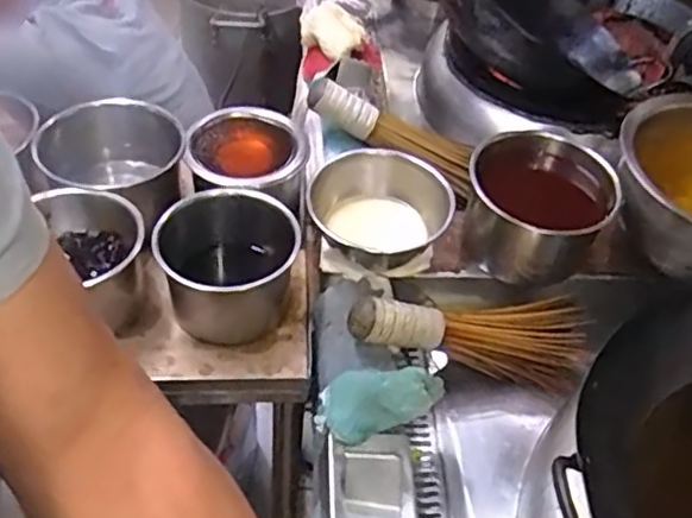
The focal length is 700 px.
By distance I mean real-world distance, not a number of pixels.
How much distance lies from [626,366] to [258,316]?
400 millimetres

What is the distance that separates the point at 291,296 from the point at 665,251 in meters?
0.46

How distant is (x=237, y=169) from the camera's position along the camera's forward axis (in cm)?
88.9

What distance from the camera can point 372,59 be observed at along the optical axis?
1185mm

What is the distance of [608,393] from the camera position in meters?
0.58

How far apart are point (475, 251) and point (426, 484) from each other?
0.29 m

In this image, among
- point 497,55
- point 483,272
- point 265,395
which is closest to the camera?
point 265,395

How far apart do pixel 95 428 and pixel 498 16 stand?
2.680 ft

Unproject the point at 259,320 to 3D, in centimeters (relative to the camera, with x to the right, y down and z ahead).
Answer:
(-9.9, 7.1, 80.4)

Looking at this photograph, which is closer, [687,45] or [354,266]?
[354,266]

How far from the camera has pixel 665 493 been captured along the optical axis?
0.72 meters

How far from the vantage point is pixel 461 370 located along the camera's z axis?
80.8 cm

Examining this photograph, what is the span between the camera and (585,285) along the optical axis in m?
0.90

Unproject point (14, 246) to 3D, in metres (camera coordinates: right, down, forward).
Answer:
(-0.141, -0.005, 0.296)

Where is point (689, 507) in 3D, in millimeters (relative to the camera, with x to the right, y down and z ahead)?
(347, 252, 706)

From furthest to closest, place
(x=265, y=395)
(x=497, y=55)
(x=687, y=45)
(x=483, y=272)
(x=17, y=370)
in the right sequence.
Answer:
(x=687, y=45)
(x=497, y=55)
(x=483, y=272)
(x=265, y=395)
(x=17, y=370)

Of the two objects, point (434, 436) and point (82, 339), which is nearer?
point (82, 339)

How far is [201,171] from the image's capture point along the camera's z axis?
85.0 centimetres

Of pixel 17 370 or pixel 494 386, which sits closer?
pixel 17 370

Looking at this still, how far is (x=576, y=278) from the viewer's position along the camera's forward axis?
0.89 metres

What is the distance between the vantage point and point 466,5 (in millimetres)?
1003

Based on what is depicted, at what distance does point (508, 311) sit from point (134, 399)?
54.7 centimetres

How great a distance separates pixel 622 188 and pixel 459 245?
207 millimetres
